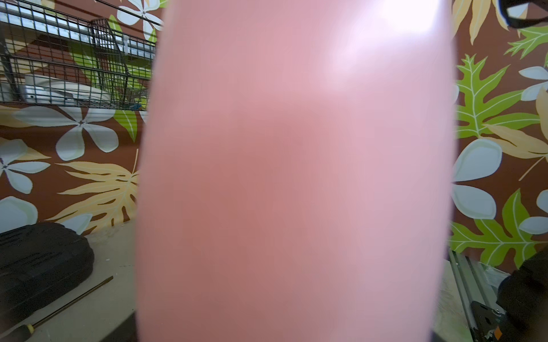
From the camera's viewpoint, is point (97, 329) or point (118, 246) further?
point (118, 246)

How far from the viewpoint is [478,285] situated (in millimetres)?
459

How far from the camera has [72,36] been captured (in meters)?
0.33

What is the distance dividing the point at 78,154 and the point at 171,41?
52.6 centimetres

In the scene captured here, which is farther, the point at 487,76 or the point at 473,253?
the point at 473,253

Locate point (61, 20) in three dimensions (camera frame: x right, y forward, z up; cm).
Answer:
(-35.2, 31.9, 23.3)

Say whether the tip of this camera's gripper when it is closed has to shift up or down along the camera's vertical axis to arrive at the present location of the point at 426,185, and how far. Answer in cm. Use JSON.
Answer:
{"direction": "up", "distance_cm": 4.7}

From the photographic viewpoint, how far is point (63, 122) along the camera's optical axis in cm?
37.5

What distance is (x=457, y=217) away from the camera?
0.56 metres

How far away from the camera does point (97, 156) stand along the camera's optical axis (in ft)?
1.42

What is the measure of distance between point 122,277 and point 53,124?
0.30 metres

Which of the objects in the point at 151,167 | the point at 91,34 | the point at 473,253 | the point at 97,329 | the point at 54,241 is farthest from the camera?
the point at 473,253

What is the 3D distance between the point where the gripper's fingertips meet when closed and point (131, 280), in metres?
0.38

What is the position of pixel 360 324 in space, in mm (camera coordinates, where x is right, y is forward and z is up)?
(28, 62, -47)

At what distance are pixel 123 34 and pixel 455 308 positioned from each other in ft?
2.81

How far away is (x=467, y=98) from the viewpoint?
0.49 m

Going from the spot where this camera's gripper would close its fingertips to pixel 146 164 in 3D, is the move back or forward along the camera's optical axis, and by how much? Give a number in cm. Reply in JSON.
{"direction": "back", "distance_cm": 4.5}

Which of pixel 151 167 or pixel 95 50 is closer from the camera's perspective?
pixel 151 167

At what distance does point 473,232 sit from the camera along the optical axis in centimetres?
54.0

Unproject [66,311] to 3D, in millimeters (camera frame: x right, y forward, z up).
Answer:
(-308, 286, -199)

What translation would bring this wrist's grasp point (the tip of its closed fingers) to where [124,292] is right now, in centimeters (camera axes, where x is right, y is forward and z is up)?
(-25.1, 22.9, -14.5)

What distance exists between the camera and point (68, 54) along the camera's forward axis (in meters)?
0.35

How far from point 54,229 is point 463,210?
95.0 cm

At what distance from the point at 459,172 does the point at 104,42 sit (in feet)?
2.92

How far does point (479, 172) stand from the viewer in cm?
50.9

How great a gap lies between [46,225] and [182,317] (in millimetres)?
491

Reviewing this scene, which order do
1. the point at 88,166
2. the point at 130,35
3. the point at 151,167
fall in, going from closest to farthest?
the point at 151,167 → the point at 130,35 → the point at 88,166
